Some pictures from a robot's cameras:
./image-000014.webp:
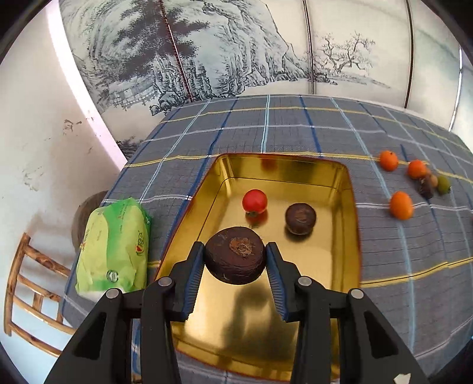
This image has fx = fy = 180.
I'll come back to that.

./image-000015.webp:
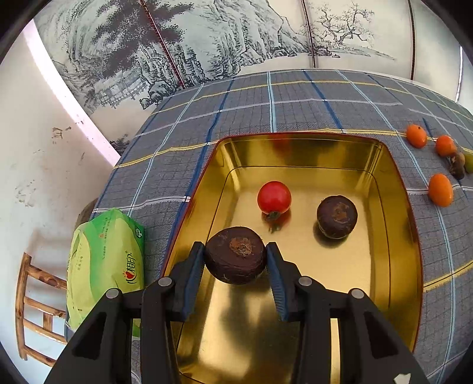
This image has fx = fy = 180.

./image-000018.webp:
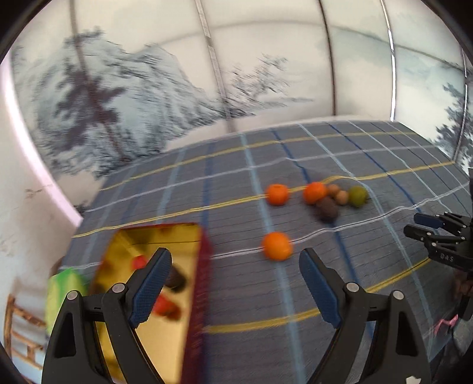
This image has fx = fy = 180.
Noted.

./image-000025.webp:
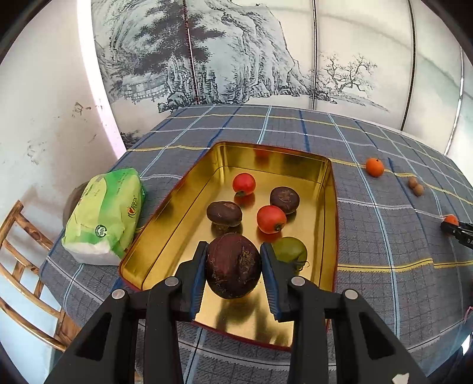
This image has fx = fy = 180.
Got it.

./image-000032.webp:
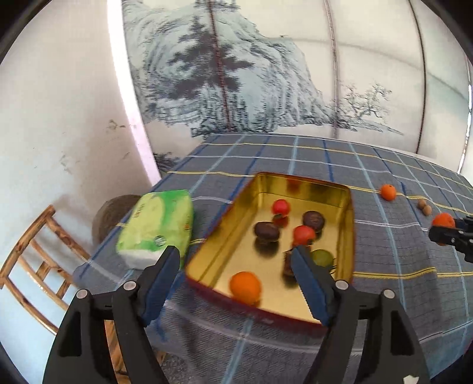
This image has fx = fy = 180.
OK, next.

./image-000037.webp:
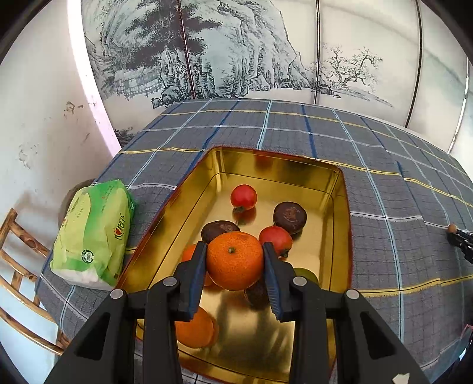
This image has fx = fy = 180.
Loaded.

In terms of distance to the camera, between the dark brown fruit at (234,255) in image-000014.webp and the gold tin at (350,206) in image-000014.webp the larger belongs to the gold tin.
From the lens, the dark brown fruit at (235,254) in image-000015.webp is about 10.2 cm away.
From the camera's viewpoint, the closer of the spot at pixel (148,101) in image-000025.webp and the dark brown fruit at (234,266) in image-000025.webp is the dark brown fruit at (234,266) in image-000025.webp.
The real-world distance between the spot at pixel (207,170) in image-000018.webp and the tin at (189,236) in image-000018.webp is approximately 22.6 cm.
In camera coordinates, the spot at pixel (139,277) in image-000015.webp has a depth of 15.0 cm.
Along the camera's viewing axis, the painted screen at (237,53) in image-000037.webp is 50.8 cm out.
